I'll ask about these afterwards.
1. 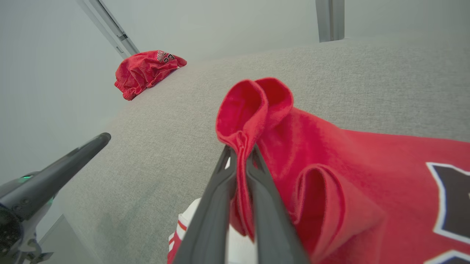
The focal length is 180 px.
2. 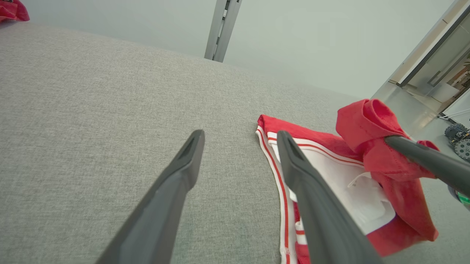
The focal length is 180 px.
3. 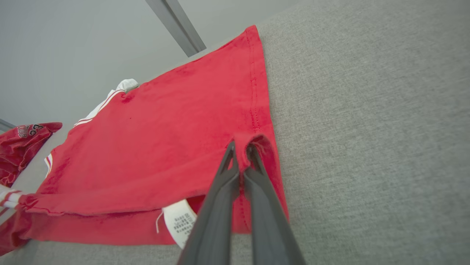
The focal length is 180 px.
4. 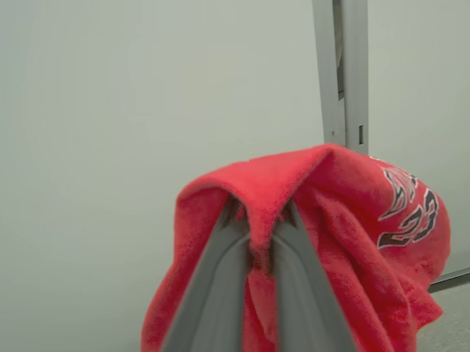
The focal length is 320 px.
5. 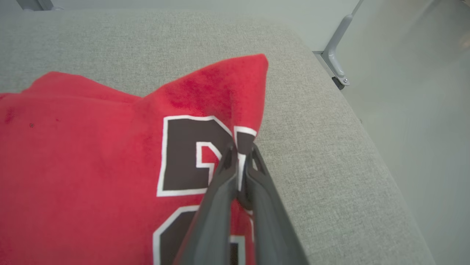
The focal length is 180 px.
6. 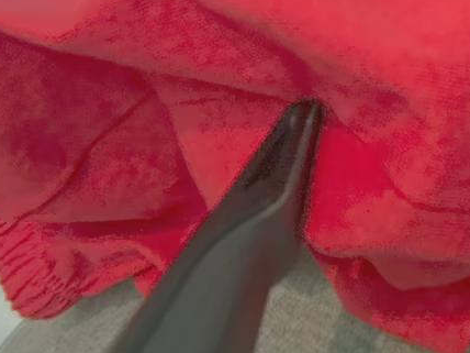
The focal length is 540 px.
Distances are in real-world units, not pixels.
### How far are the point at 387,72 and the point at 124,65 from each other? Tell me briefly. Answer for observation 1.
Close to 61.7 centimetres.

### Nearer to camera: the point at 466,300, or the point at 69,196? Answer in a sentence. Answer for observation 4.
The point at 466,300 sits closer.

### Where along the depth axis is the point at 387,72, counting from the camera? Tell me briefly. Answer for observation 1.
Roughly 21.4 centimetres from the viewpoint.

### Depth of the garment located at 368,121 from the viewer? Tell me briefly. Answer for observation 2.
Around 17.1 centimetres.

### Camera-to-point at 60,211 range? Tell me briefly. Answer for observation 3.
About 19.1 centimetres.

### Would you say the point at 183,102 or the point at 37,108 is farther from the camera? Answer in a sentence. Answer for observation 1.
The farther one is the point at 37,108.

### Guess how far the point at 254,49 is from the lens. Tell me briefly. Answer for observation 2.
70.9 centimetres from the camera.

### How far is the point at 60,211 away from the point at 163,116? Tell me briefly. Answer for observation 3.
Close to 15.3 centimetres.

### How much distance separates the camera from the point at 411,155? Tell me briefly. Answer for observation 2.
About 15.3 centimetres from the camera.

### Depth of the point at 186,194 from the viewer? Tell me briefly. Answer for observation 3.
Close to 13.7 centimetres.

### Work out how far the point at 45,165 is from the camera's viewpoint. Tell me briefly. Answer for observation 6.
Roughly 13.4 centimetres.

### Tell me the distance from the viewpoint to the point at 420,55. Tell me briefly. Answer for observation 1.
21.6 centimetres or so.

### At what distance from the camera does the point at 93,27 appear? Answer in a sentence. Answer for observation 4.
It's about 42.6 centimetres away.

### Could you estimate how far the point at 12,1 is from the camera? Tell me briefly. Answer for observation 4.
Approximately 40.2 centimetres.

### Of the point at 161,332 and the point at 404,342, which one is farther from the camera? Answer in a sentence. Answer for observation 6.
It's the point at 404,342.

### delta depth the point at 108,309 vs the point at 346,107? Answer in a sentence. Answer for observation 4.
It's 12.4 centimetres deeper.

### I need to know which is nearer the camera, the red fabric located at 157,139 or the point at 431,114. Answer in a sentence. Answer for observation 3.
It looks like the point at 431,114 is nearer.

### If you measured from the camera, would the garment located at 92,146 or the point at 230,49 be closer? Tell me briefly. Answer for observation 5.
Going with the garment located at 92,146.

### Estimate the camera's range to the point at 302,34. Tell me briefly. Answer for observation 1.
Depth: 61.3 centimetres.

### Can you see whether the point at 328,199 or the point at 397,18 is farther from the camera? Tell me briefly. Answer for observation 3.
Farther: the point at 397,18

